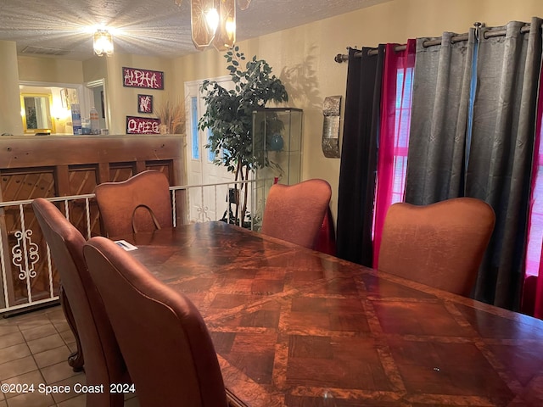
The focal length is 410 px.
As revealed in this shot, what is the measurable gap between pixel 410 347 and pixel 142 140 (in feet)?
11.3

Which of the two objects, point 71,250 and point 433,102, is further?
point 433,102

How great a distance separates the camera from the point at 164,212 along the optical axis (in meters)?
2.71

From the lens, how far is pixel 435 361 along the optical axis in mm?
1068

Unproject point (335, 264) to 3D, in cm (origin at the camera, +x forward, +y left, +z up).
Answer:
(185, -29, -27)

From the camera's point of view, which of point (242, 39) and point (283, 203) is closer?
point (283, 203)

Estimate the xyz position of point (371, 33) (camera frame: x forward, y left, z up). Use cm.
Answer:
(320, -78, 133)

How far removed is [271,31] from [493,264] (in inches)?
115

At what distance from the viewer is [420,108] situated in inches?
110

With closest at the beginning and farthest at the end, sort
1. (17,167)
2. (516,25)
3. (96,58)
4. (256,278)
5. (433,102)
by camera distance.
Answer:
(256,278) → (516,25) → (433,102) → (17,167) → (96,58)

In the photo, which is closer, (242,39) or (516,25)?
(516,25)

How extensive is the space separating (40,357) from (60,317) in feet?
1.78

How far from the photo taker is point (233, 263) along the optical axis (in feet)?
6.14

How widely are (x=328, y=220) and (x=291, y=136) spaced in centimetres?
144

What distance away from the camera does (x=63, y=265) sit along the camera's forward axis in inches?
53.0

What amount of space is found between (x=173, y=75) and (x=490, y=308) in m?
5.49

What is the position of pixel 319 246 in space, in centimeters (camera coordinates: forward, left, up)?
(337, -39, -35)

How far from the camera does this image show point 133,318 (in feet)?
2.81

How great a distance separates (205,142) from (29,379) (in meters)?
3.77

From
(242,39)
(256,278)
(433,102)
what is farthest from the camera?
(242,39)

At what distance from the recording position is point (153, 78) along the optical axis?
18.9 ft

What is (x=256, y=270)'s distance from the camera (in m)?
1.78

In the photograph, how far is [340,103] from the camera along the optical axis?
11.3 ft
